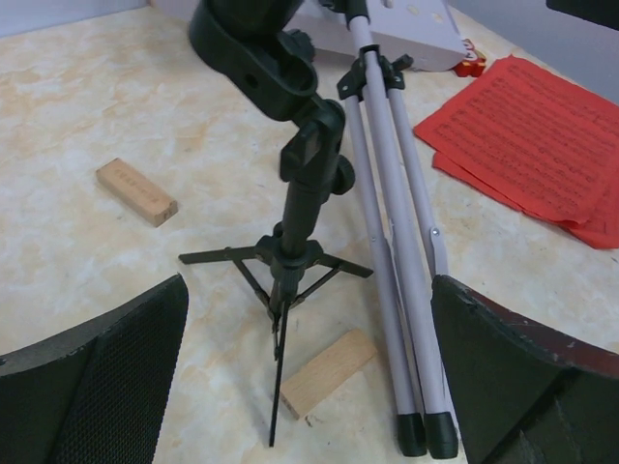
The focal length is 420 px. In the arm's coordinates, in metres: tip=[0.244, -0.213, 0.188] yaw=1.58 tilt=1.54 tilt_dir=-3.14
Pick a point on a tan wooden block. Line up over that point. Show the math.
Tan wooden block: at (144, 197)
Spot straight below the gripper: (274, 413)
Error right in the picture ≈ -0.121 m
Error up in the picture ≈ 0.166 m
Picture right, in the arm's axes = (cos(yaw), sin(yaw)) = (cos(1.58), sin(1.58)) = (-0.009, 1.000)
Picture up, in the arm's axes = (-sin(yaw), cos(yaw)) = (-1.000, -0.009)
Move = error right * picture right + error up * picture up = -0.121 * (-0.009, 1.000) + 0.166 * (-1.000, -0.009) = (-0.165, -0.122) m
Target = tip + move = (0.244, -0.213) + (-0.165, -0.122) = (0.079, -0.335) m
Distance to move = sqrt((-0.165)^2 + (-0.122)^2) = 0.205 m
Lined up before moving (within 0.02 m)? 0.205 >= 0.02, so no
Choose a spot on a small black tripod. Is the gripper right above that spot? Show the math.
Small black tripod: at (261, 55)
Spot straight below the gripper: (274, 413)
Error right in the picture ≈ -0.025 m
Error up in the picture ≈ 0.072 m
Picture right, in the arm's axes = (cos(yaw), sin(yaw)) = (cos(1.58), sin(1.58)) = (-0.009, 1.000)
Picture up, in the arm's axes = (-sin(yaw), cos(yaw)) = (-1.000, -0.009)
Move = error right * picture right + error up * picture up = -0.025 * (-0.009, 1.000) + 0.072 * (-1.000, -0.009) = (-0.072, -0.026) m
Target = tip + move = (0.244, -0.213) + (-0.072, -0.026) = (0.172, -0.239) m
Distance to move = sqrt((-0.072)^2 + (-0.026)^2) = 0.077 m
Lined up (within 0.02 m)? 0.077 >= 0.02, so no
